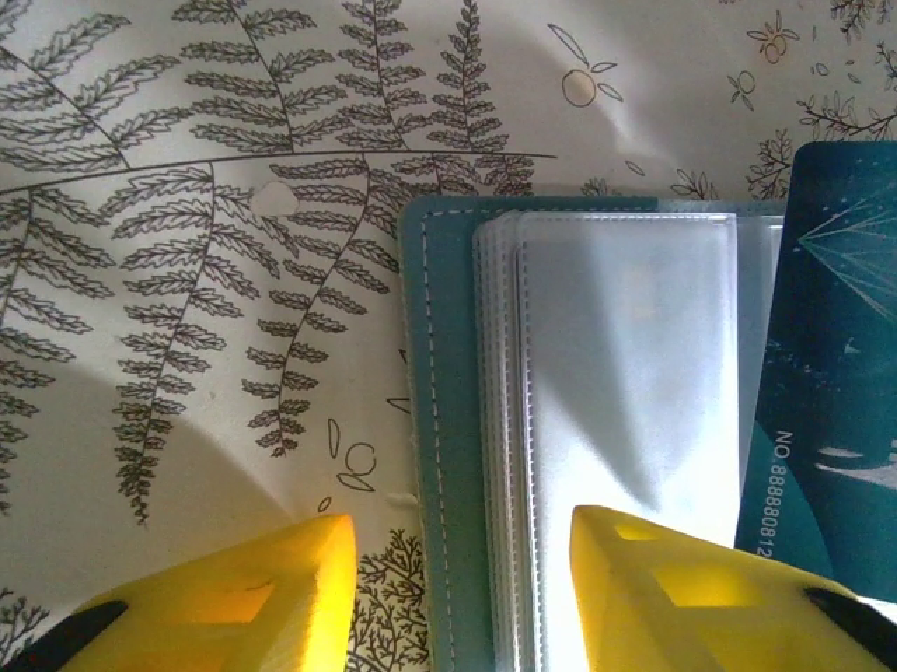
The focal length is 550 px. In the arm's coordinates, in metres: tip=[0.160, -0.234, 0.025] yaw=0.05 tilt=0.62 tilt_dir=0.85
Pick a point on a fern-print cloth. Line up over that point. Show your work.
Fern-print cloth: pixel (213, 160)
Spot straight below the gripper: (447, 524)
Gap right in the picture ≈ -0.038 m
Gap up in the picture ≈ 0.063 m
Picture right, in the arm's axes = (cos(yaw), sin(yaw)) = (cos(0.05), sin(0.05)) = (0.999, 0.050)
Picture up, in the arm's axes = (-sin(yaw), cos(yaw)) = (-0.050, 0.999)
Move = gap right × picture right + gap up × picture up = -0.038 × (0.999, 0.050) + 0.063 × (-0.050, 0.999) = (-0.041, 0.061) m
Target = tip + move = (0.160, -0.234) + (-0.041, 0.061) = (0.119, -0.173) m
Length of the move = √((-0.041)² + 0.061²) = 0.073 m
Lined up before moving (within 0.02 m)? 0.073 ≥ 0.02, so no
